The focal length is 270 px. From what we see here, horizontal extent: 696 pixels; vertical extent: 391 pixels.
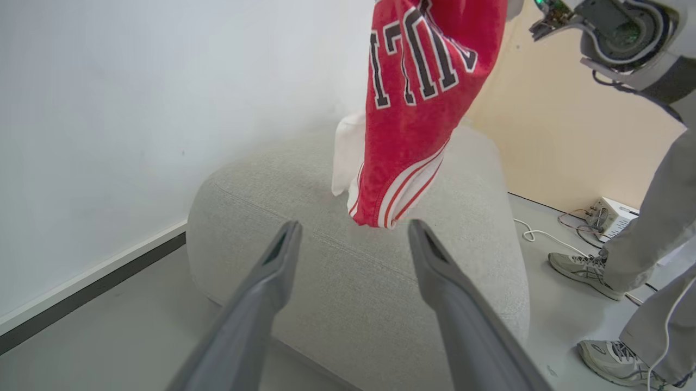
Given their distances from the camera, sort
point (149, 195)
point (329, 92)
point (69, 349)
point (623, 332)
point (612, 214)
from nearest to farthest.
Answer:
point (69, 349) → point (149, 195) → point (623, 332) → point (329, 92) → point (612, 214)

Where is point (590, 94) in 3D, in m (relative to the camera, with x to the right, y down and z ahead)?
(1.196, -0.558, 1.254)

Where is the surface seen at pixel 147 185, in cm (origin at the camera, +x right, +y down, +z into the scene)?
(-43.5, -4.6, 56.0)

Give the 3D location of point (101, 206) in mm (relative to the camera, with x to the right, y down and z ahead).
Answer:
(-474, -1, 488)

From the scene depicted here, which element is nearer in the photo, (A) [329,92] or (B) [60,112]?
(B) [60,112]

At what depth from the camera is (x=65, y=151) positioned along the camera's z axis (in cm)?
40.5

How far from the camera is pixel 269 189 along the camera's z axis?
0.41 metres

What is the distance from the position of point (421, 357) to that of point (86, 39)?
26.21 inches

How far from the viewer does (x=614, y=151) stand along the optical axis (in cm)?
131.1

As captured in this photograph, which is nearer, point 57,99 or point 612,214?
point 57,99

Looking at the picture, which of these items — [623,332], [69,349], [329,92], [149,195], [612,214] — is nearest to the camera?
[69,349]

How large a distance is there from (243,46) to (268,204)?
1.597ft

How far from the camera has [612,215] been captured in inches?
51.21

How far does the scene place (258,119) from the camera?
79.6 centimetres

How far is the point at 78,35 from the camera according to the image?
36.3 centimetres

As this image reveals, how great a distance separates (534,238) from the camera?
1.20 m

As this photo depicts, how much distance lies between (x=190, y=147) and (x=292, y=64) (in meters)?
0.43

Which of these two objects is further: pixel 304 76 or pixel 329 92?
pixel 329 92

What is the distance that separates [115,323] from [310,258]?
46.8cm

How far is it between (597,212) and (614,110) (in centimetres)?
53.9

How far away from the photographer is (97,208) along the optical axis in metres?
0.48

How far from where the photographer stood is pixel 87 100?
40.5 centimetres

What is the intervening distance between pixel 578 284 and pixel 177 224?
136.0cm
